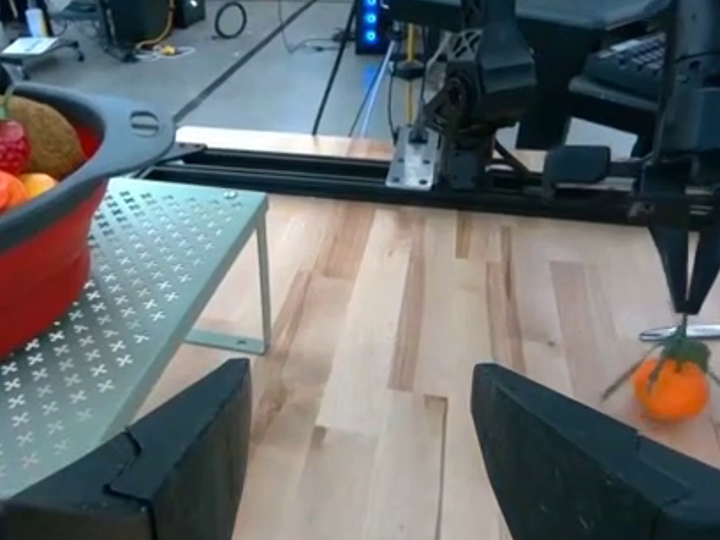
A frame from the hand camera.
the point at (187, 101)/the green stem at (687, 343) farther from lens:
point at (187, 101)
straight-line distance the point at (453, 99) to the green stem at (687, 343) (cm):
31.1
extra camera distance the point at (483, 175) compared to the point at (291, 482) (cm):
29.4
